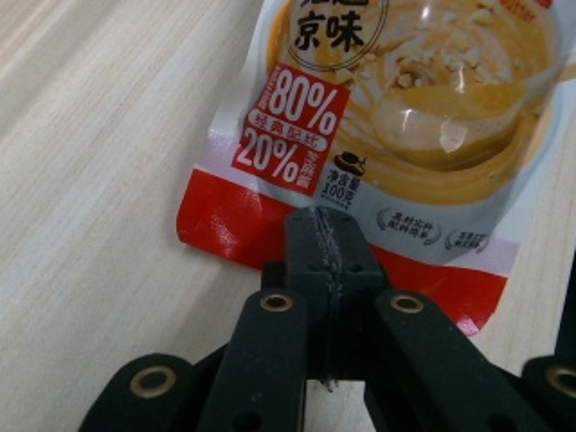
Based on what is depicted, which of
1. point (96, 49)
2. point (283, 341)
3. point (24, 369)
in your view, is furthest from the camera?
point (96, 49)

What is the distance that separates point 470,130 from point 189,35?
94 millimetres

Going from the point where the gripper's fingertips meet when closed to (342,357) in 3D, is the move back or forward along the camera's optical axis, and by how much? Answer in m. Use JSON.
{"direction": "back", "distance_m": 0.036}

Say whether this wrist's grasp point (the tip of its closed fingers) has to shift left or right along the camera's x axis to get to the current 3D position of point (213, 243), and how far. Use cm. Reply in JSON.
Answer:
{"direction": "left", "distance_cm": 2.9}

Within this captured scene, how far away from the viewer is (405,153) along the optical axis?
105 millimetres

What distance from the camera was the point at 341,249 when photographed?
0.08 m

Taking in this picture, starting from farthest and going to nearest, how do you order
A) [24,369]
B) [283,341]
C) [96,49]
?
[96,49]
[24,369]
[283,341]

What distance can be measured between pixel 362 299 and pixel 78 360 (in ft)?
0.25

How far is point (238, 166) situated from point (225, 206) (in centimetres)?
1.2

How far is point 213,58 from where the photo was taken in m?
0.13

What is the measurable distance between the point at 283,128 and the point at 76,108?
0.211 ft

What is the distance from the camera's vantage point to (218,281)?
11.0cm

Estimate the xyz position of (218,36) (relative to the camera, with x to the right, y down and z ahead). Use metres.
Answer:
(-0.024, -0.061, 0.132)

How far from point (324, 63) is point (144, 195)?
0.205 ft

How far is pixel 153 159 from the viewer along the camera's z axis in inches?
4.60

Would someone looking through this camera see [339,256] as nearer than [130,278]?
Yes

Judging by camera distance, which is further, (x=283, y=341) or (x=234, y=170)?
(x=234, y=170)

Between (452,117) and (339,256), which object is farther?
(452,117)

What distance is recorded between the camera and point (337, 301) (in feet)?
0.25

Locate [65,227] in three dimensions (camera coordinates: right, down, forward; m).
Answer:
(-0.062, 0.003, 0.107)

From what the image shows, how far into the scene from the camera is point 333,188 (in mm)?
101

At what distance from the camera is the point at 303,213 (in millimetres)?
96

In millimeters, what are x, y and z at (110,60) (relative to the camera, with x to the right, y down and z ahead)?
(-57, -50, 123)

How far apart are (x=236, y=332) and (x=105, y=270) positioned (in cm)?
6.0

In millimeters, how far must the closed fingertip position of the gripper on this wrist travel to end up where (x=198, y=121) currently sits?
53

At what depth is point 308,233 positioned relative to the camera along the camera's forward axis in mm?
86

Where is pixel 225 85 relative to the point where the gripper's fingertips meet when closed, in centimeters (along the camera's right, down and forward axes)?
(-2.8, -5.0, 1.4)
